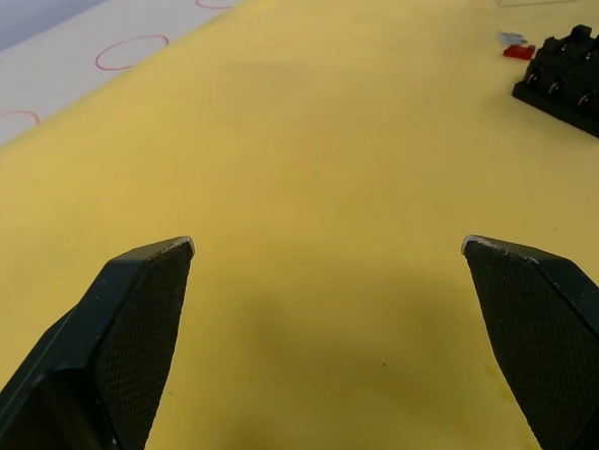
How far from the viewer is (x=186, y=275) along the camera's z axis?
10.0 centimetres

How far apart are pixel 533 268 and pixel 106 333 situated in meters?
0.07

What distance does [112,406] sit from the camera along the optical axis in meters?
0.06

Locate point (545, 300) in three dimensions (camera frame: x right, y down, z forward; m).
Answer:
(0.044, 0.013, 0.071)

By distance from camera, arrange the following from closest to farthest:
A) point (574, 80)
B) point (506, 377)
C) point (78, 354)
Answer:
point (78, 354)
point (506, 377)
point (574, 80)

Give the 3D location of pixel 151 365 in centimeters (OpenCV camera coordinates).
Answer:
(-2.8, 2.6, 7.4)

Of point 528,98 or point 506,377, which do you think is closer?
point 506,377

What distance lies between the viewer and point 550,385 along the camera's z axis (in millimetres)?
70

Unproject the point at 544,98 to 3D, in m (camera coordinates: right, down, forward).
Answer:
(0.140, -0.073, 0.227)

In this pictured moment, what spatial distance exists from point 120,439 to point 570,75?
0.26 meters

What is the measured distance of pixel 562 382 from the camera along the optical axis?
67mm

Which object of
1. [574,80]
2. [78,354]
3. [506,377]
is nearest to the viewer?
[78,354]

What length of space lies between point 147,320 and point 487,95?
0.832 ft

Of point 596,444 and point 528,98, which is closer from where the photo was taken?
point 596,444

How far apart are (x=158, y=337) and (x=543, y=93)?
24.7 centimetres

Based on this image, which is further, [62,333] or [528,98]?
[528,98]

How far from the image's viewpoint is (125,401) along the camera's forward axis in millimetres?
64

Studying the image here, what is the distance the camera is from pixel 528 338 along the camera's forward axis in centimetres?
7.7

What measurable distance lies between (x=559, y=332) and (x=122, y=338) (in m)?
0.07

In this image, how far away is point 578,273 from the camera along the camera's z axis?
2.85 inches

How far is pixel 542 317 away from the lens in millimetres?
72

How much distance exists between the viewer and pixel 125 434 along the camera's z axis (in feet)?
0.21
